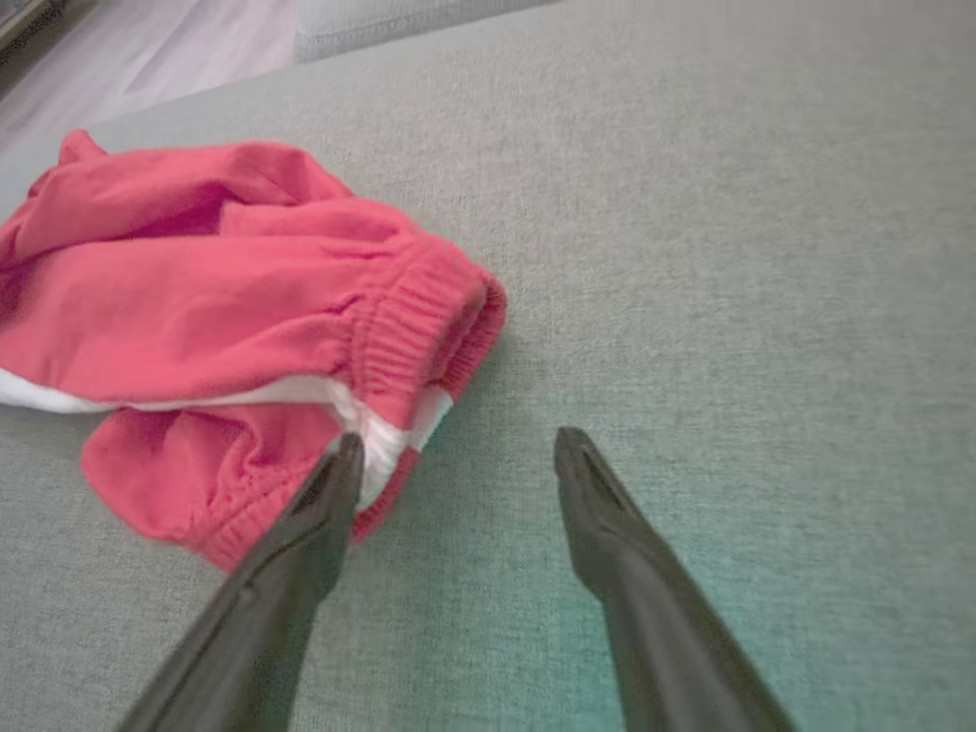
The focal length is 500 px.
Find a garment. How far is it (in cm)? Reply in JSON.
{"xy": [206, 304], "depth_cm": 14.4}
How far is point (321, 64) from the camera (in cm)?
33.8
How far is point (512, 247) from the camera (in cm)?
19.2
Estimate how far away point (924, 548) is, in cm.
11.9
